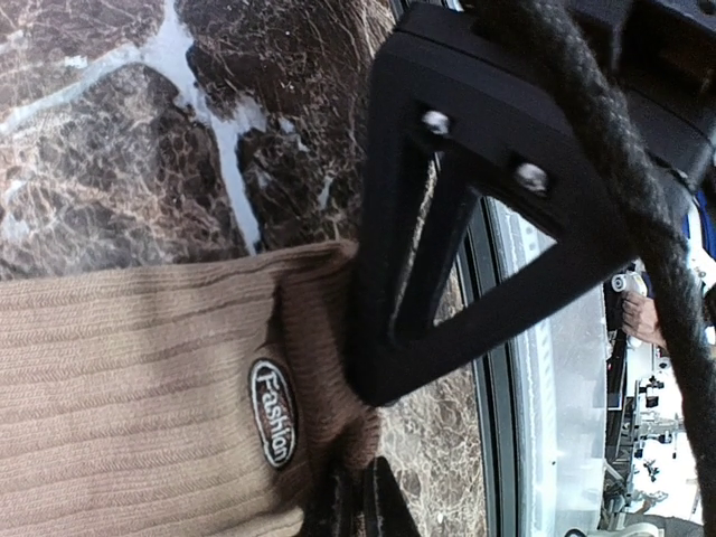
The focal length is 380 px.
So if I just push forward from here, do I pass within 2 inches of the oval badge @ (272, 396)?
Answer: yes
Please estimate the fingertips' distance from the tan sock @ (177, 402). A rough figure will do. Write numbers in words.
Answer: two inches
I'd like the distance from the camera to the oval badge @ (272, 396). A rough figure will do. Write numbers in words.
Answer: three inches
